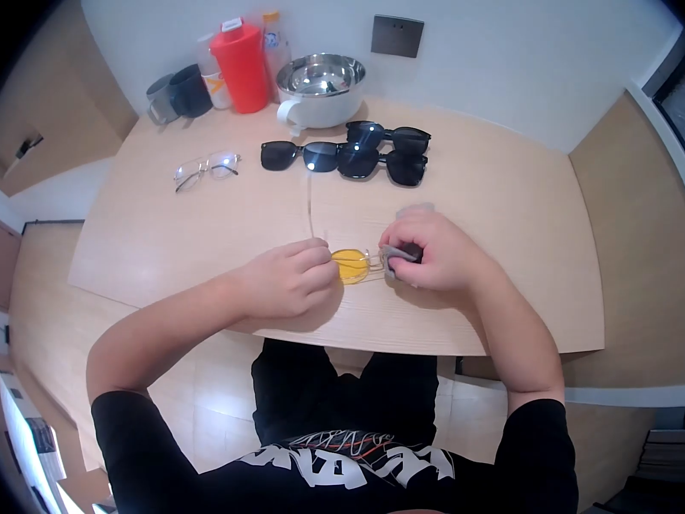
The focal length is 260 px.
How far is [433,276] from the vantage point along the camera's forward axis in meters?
0.271

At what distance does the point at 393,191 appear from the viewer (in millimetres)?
405

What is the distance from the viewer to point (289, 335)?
0.332m

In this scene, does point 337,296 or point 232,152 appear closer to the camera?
point 337,296

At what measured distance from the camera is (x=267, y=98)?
46.9cm

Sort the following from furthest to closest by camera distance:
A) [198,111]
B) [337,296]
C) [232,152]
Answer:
[198,111] > [232,152] > [337,296]

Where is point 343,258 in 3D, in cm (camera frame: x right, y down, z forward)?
(0.2, 0.2, 36.1)

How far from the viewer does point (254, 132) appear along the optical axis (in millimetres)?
438

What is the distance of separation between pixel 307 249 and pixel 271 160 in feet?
0.722

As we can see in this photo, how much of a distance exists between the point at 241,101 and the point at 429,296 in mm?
519

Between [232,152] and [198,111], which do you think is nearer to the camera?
[232,152]

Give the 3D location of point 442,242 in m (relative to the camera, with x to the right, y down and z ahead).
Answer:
(0.105, -0.016, 0.264)

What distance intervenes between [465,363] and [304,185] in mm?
971

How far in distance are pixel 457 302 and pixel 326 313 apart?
0.614 feet

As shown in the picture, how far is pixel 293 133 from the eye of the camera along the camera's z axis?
427 mm

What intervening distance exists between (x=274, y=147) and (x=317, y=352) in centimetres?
49.7

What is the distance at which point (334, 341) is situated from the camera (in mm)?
330

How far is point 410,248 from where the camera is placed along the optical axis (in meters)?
0.320

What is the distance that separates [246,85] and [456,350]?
23.51 inches

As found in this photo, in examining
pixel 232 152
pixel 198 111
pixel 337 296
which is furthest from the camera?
pixel 198 111

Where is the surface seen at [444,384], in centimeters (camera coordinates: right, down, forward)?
(43.7, 54.7, 98.0)

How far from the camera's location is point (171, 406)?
997 millimetres
